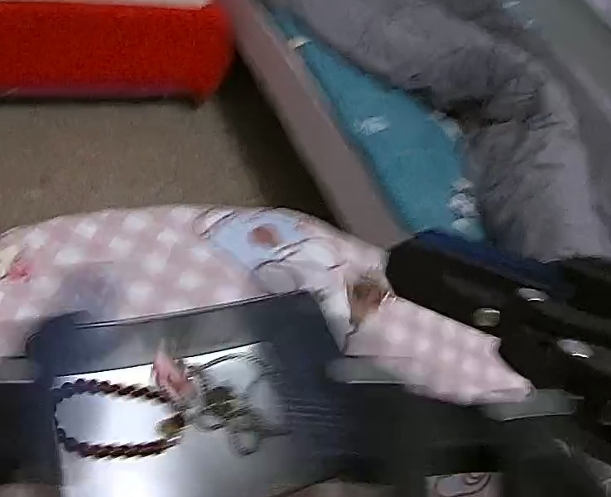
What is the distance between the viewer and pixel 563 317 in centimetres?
11.8

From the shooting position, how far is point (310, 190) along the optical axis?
151.0cm

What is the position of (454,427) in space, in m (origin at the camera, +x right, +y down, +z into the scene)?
(0.024, 0.028, 0.073)

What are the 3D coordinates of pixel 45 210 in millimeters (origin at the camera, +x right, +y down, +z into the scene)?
(-602, -75, 1087)

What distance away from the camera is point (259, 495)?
196 mm

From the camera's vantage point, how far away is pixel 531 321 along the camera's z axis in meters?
0.123

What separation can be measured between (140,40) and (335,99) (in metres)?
0.540

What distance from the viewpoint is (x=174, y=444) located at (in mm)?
249

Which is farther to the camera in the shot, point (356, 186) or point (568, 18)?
point (568, 18)

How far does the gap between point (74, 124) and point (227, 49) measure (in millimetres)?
482

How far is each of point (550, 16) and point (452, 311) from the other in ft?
6.690

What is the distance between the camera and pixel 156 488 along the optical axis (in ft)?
0.756

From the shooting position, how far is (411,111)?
1.156 meters

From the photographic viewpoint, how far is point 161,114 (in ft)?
4.699

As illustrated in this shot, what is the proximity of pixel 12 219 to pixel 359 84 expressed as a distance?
86.2cm

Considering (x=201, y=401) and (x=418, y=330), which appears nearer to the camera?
(x=201, y=401)

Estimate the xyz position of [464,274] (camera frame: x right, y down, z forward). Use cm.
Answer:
(4.6, 0.9, 14.4)

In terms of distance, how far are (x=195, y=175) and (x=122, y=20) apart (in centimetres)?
45.8

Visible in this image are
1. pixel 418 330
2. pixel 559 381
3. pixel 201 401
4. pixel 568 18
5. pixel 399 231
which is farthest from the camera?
pixel 568 18

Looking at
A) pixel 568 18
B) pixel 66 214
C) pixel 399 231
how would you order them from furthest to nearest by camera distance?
pixel 568 18, pixel 66 214, pixel 399 231

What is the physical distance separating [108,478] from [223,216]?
196mm

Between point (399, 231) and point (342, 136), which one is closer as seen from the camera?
point (399, 231)

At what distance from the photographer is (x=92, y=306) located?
10.83 inches
